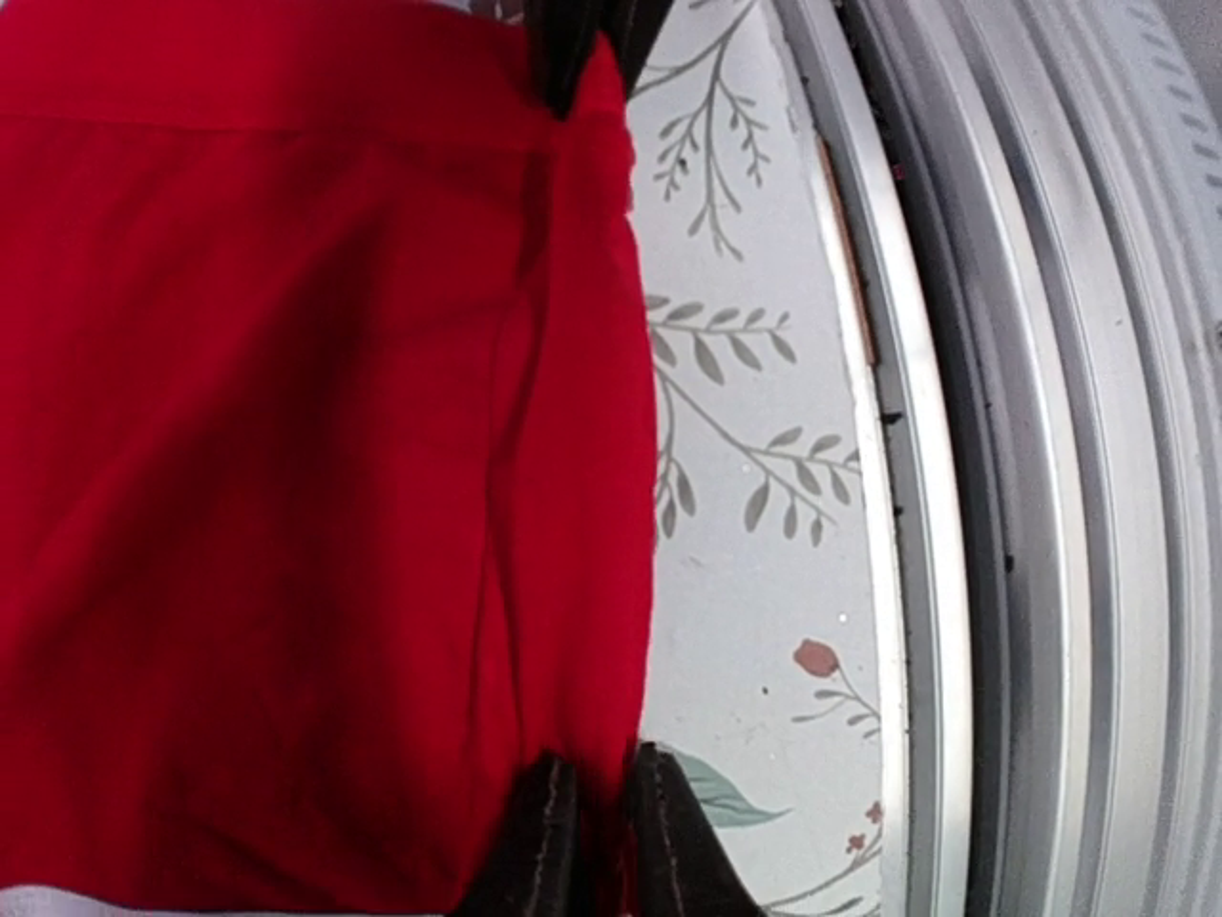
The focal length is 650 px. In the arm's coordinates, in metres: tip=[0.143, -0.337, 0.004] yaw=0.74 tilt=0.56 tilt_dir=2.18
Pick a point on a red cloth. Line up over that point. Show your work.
Red cloth: pixel (329, 383)
Spot straight below the gripper: (608, 779)
Gap right in the picture ≈ -0.044 m
Gap up in the picture ≈ 0.062 m
Picture right, in the arm's axes = (cos(yaw), sin(yaw)) = (cos(0.74), sin(0.74)) = (0.738, 0.674)
Picture up, in the arm's axes = (-sin(yaw), cos(yaw)) = (-0.674, 0.738)
Move = gap right · picture right + gap up · picture up = -0.044 · (0.738, 0.674) + 0.062 · (-0.674, 0.738) = (-0.074, 0.016) m
Goal = tip + move = (0.143, -0.337) + (-0.074, 0.016) = (0.069, -0.321) m
Length of the move = √((-0.074)² + 0.016²) = 0.076 m
Lined up already (within 0.02 m)? 0.076 ≥ 0.02, so no
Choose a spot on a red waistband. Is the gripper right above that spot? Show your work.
Red waistband: pixel (409, 71)
Spot straight below the gripper: (608, 779)
Gap right in the picture ≈ -0.036 m
Gap up in the picture ≈ 0.119 m
Picture right, in the arm's axes = (cos(yaw), sin(yaw)) = (cos(0.74), sin(0.74)) = (0.738, 0.674)
Picture up, in the arm's axes = (-sin(yaw), cos(yaw)) = (-0.674, 0.738)
Move = gap right · picture right + gap up · picture up = -0.036 · (0.738, 0.674) + 0.119 · (-0.674, 0.738) = (-0.107, 0.064) m
Goal = tip + move = (0.143, -0.337) + (-0.107, 0.064) = (0.036, -0.273) m
Length of the move = √((-0.107)² + 0.064²) = 0.125 m
Lined up (within 0.02 m)? 0.125 ≥ 0.02, so no
